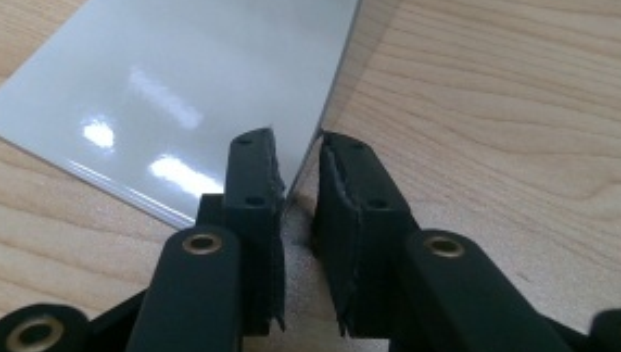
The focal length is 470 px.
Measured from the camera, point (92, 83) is 125 millimetres away.
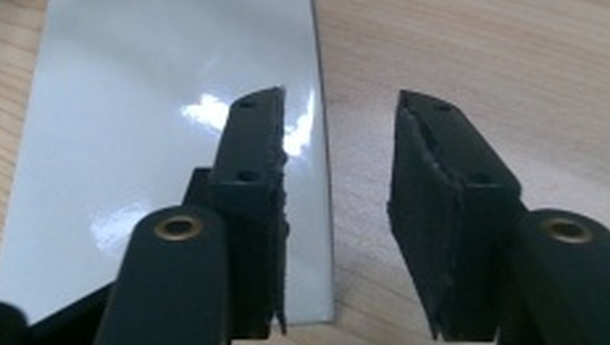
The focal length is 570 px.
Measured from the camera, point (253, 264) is 79 millimetres away.
